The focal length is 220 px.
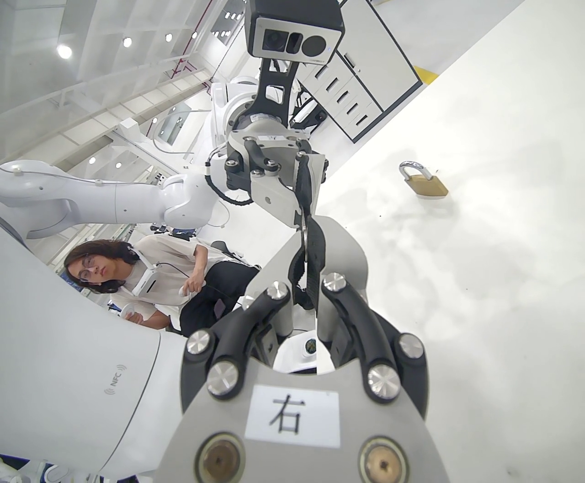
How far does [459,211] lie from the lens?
9.56 inches

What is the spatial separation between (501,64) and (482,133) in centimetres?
13.8

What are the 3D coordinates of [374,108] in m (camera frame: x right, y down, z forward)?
(0.542, -0.831, 1.511)

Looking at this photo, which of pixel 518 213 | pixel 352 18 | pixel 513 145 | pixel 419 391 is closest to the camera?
pixel 419 391

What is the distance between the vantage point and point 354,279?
85 mm

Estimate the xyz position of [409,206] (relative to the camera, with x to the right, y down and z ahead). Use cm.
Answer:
(15.9, -3.0, 30.6)

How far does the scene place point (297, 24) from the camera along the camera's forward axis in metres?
0.141

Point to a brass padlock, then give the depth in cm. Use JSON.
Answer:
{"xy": [424, 182], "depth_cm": 27.1}

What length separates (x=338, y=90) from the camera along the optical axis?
1.424 m

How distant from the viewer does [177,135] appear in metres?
5.293

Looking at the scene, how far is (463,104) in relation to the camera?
1.046 ft

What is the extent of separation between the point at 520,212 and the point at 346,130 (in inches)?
61.59

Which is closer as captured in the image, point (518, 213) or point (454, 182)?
point (518, 213)

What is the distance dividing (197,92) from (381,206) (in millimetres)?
6388

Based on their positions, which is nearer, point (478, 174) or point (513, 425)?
point (513, 425)

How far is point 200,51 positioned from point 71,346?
6.747 metres

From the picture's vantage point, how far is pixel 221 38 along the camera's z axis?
4.877 metres

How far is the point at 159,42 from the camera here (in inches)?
165.31

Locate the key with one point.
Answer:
(303, 235)
